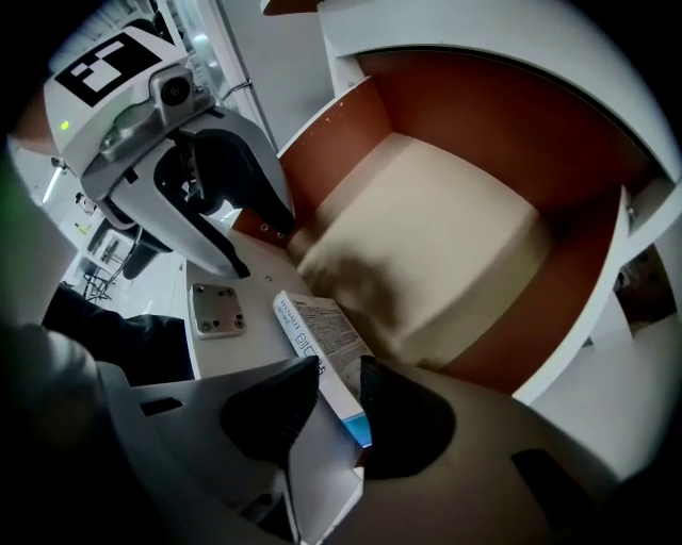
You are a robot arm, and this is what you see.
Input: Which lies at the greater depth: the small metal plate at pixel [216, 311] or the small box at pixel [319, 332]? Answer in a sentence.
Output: It's the small box.
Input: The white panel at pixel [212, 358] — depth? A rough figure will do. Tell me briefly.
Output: Close to 7 cm.
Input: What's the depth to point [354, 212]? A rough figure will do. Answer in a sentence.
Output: The camera is 20 cm from point [354, 212].
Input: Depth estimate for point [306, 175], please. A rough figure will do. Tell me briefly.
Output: Depth: 19 cm.
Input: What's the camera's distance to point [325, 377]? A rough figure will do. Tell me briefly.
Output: Somewhere near 10 cm.
